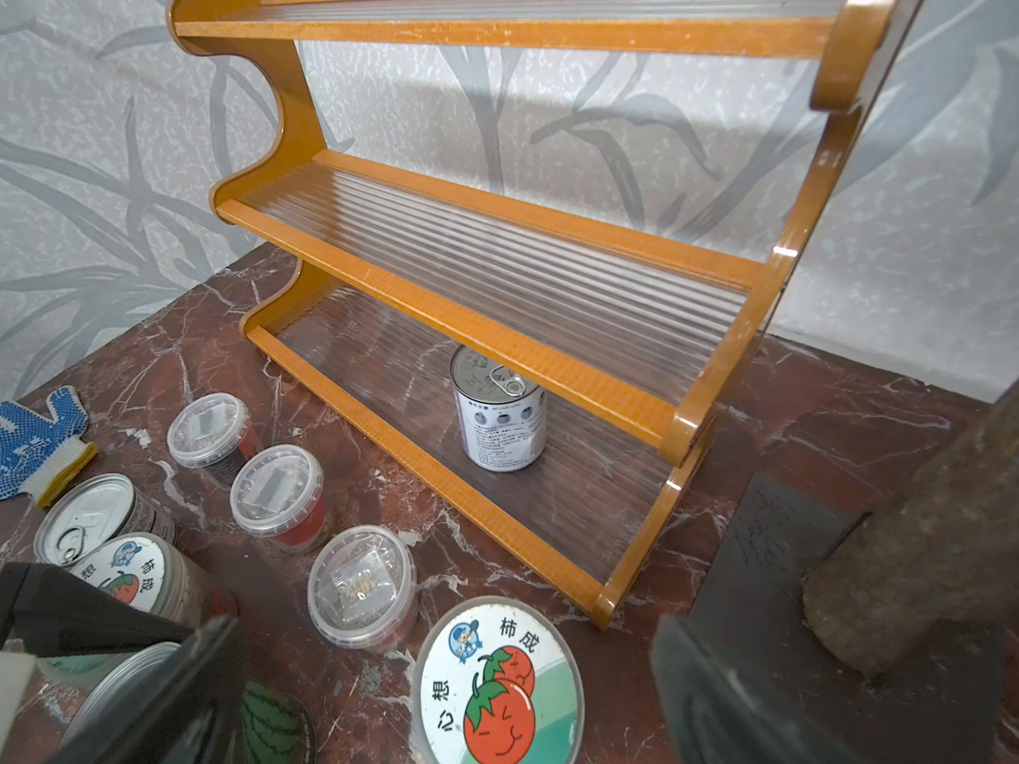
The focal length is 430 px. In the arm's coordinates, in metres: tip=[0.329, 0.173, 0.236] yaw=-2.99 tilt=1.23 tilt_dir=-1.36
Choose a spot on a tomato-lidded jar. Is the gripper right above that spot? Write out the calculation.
Tomato-lidded jar: at (502, 687)
Where the gripper would land: (499, 736)
Offset right in the image ≈ 0.003 m
Offset up in the image ≈ 0.018 m
Image right, in the arm's axes = (cos(yaw), sin(yaw)) = (cos(-2.99), sin(-2.99)) = (-0.989, -0.151)
Image up, in the arm's axes = (-sin(yaw), cos(yaw)) = (0.151, -0.989)
Move = offset right × image right + offset up × image up = 0.003 × (-0.989, -0.151) + 0.018 × (0.151, -0.989) = (0.000, -0.018) m
Goal = tip + move = (0.329, 0.173) + (0.000, -0.018) = (0.329, 0.155) m
Distance to move = √(0.000² + (-0.018)²) = 0.018 m
Lined up (within 0.02 m)? 0.018 < 0.02, so yes
